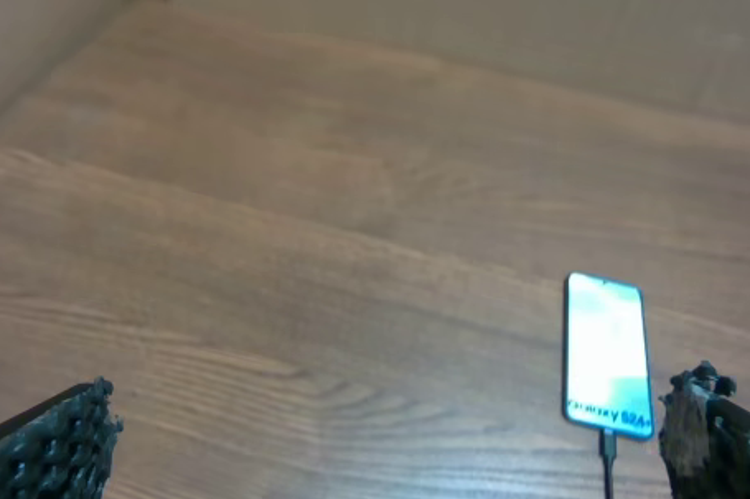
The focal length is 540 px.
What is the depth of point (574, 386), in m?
0.47
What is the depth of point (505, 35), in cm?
76.8
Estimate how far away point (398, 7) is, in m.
0.78
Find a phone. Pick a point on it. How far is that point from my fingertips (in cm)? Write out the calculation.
Where the fingertips would meet: pixel (363, 414), depth ≈ 9.5 cm
Phone: pixel (607, 391), depth ≈ 47.4 cm
Ahead = object depth - fingertip depth = 47.4 - 9.5 = 37.9 cm
Right of the fingertips ≈ 21.3 cm
Down from the fingertips ≈ 11.4 cm
Distance = √(ahead² + right² + down²) = √(37.9² + 21.3² + 11.4²) = 44.9 cm
